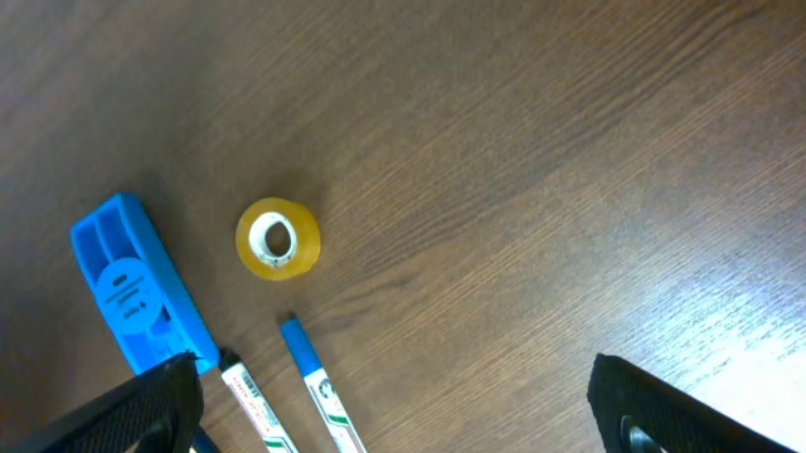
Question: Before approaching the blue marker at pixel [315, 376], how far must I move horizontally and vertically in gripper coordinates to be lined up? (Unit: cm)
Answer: 5.7 cm to the left and 13.5 cm down.

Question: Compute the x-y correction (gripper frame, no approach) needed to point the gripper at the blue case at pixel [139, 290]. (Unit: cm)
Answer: 18.3 cm to the left and 8.8 cm down.

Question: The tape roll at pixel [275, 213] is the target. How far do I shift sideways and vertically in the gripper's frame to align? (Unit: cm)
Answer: 8.5 cm to the left and 3.6 cm down.

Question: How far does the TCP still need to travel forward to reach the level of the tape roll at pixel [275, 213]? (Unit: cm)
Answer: Roughly 18.2 cm.

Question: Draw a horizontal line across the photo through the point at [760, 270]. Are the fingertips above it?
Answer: No.

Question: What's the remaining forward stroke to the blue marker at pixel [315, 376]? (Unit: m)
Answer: Roughly 0.134 m.

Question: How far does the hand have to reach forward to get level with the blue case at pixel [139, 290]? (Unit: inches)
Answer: Roughly 6.5 in.

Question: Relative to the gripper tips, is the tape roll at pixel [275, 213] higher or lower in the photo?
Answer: Higher.

